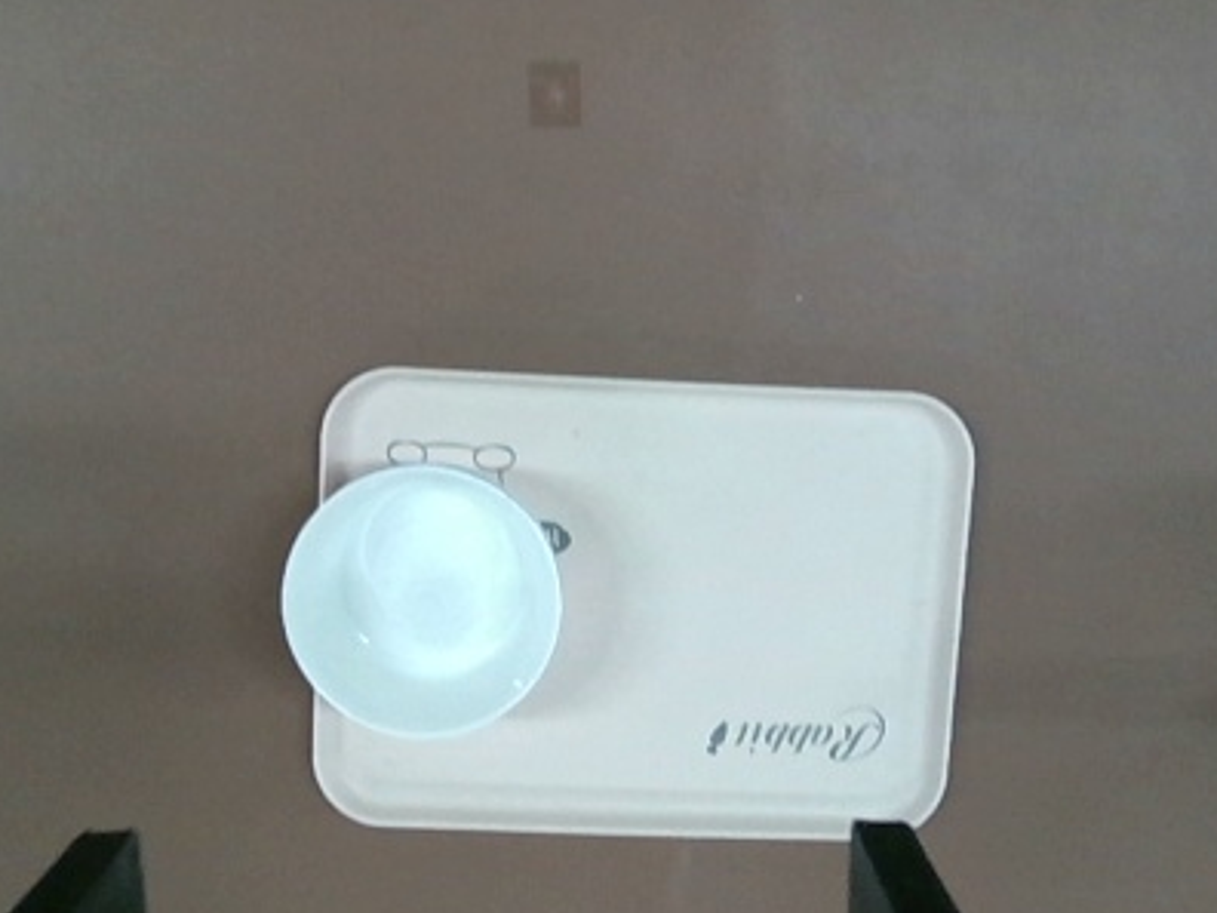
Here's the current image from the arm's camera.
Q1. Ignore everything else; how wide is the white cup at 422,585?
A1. Probably around 12.0 cm.

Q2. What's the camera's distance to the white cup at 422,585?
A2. Roughly 54.8 cm from the viewpoint.

